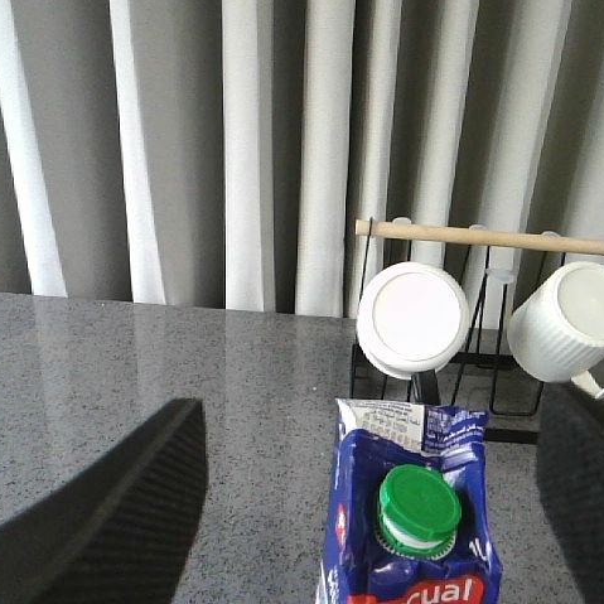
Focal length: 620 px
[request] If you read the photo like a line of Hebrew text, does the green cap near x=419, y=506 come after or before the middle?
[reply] Before
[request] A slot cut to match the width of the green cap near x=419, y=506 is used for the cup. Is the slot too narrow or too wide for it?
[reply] Too narrow
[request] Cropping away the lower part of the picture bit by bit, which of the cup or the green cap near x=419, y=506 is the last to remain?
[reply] The cup
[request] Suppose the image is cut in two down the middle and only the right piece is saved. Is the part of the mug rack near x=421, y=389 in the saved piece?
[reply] Yes
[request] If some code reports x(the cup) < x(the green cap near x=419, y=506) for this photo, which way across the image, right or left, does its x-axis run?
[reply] Left
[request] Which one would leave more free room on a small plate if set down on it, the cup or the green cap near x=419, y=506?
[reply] The green cap
